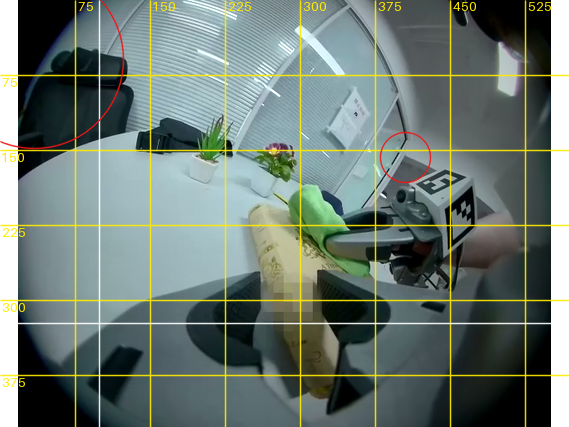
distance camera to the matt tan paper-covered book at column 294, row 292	93 mm
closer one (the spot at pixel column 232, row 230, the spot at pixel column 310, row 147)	the spot at pixel column 232, row 230
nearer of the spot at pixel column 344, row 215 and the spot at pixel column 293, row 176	the spot at pixel column 344, row 215
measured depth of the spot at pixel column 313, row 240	172 mm
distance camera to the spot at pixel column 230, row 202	229 mm
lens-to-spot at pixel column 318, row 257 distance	144 mm
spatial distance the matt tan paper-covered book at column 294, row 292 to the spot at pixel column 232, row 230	120 mm
